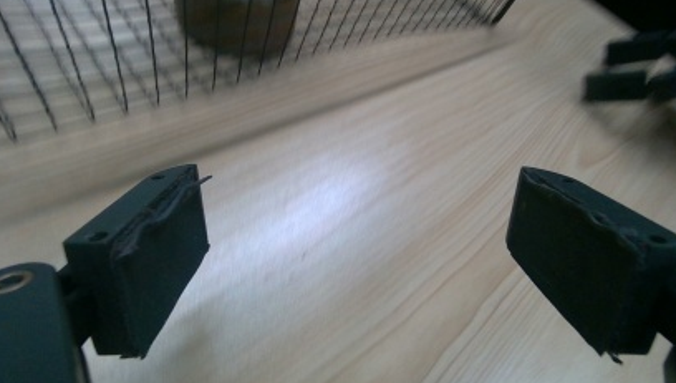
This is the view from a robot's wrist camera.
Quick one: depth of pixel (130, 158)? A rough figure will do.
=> From the lens, pixel (130, 158) is about 15 centimetres away.
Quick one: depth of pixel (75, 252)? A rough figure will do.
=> From the lens, pixel (75, 252) is about 6 centimetres away.
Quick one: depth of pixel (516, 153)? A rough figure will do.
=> From the lens, pixel (516, 153) is about 23 centimetres away.
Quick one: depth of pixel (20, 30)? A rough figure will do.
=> From the lens, pixel (20, 30) is about 17 centimetres away.
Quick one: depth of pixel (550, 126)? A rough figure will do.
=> From the lens, pixel (550, 126) is about 26 centimetres away.
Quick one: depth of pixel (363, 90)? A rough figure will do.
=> From the lens, pixel (363, 90) is about 22 centimetres away.
